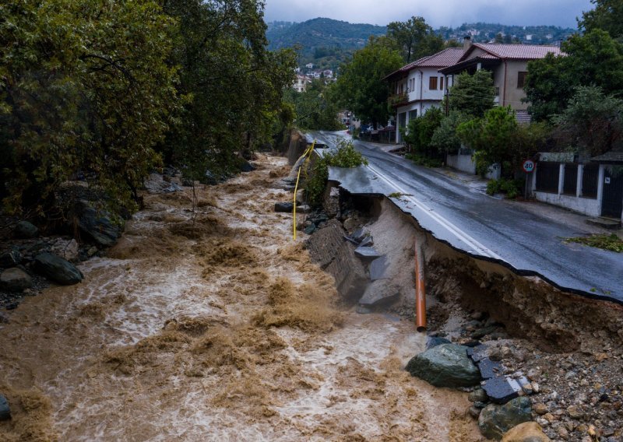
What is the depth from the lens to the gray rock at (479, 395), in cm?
847.3
